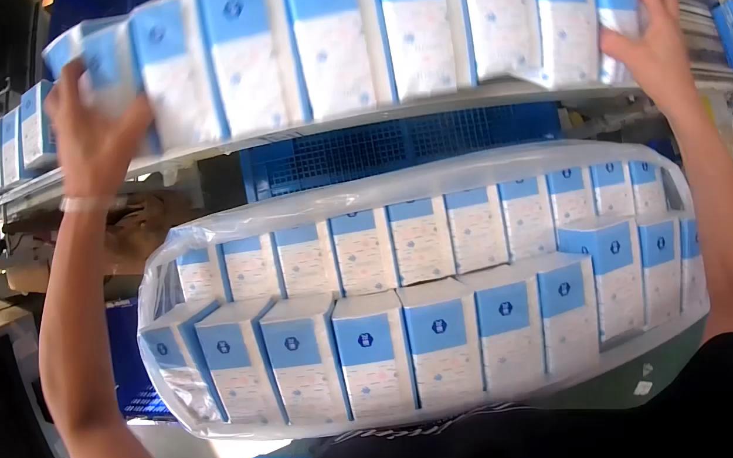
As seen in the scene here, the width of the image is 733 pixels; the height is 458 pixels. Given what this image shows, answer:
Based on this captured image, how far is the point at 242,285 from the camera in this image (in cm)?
39.8

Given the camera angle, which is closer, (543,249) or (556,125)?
(543,249)

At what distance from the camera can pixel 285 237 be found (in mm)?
396

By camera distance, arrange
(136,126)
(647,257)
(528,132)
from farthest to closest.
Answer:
(528,132)
(647,257)
(136,126)

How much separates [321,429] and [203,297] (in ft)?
0.674

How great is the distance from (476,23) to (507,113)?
641 mm

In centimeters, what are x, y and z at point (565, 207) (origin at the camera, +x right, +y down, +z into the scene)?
(23.9, -2.4, 38.5)

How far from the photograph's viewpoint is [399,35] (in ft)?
0.721

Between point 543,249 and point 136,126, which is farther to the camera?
point 543,249

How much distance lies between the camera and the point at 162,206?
2.696 ft

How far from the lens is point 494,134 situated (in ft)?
2.652

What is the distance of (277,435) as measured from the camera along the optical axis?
0.995 feet

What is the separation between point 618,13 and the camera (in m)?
0.211

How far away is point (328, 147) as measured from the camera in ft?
2.672

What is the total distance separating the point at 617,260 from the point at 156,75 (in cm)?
44.6

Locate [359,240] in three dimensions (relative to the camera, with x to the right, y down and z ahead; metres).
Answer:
(-0.008, 0.013, 0.395)

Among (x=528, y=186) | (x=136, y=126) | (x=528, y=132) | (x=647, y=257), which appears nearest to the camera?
(x=136, y=126)

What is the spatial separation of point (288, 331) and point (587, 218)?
365 millimetres

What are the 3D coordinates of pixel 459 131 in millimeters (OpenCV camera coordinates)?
(218, -228, 810)

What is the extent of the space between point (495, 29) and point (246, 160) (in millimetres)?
698

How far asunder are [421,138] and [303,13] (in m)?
0.636

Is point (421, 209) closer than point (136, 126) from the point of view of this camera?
No

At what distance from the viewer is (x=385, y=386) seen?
31.4 centimetres
